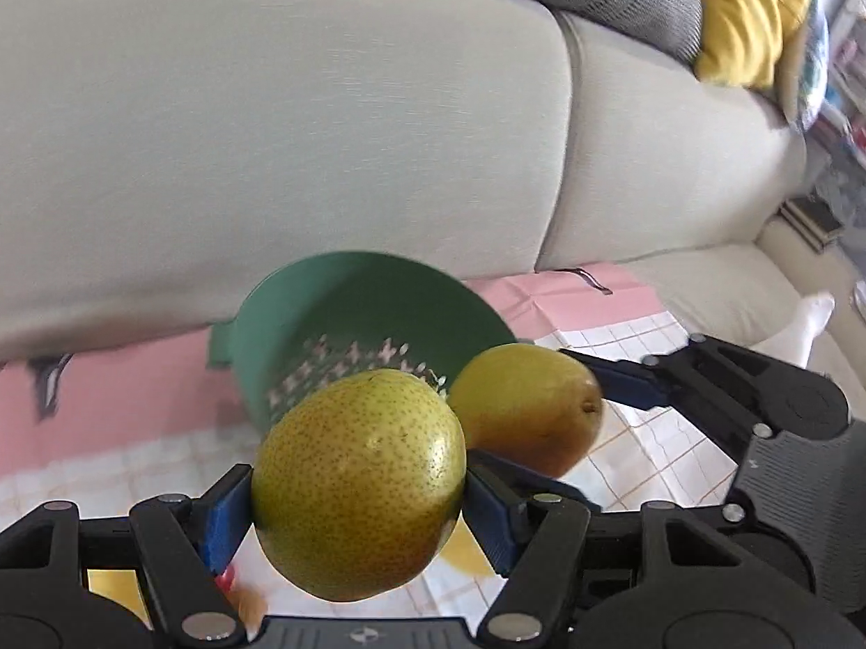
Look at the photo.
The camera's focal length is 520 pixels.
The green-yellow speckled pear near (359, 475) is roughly 5.7 centimetres across.
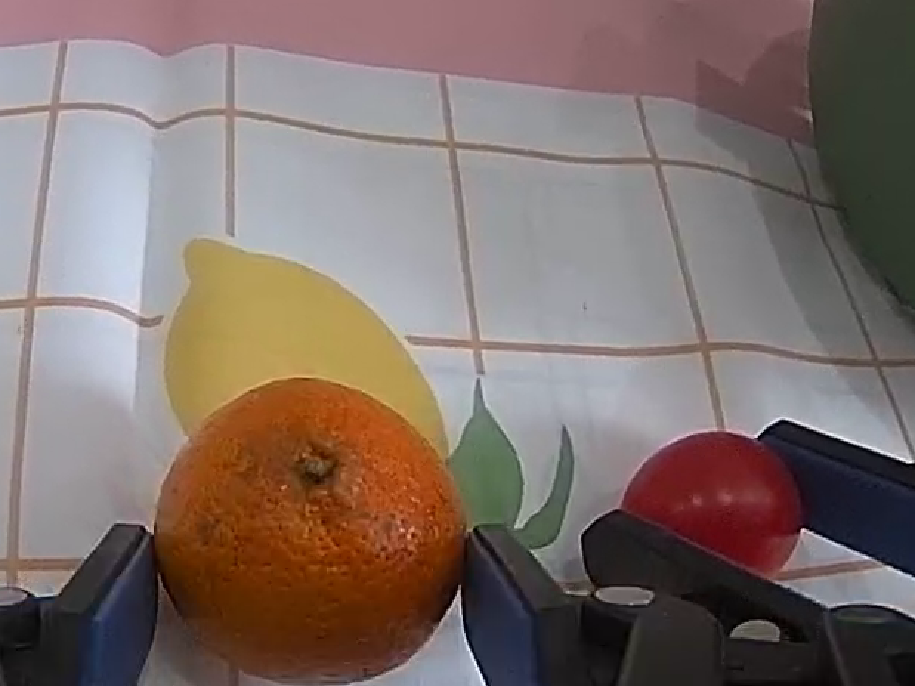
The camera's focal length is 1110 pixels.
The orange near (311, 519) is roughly 4.0 centimetres across.
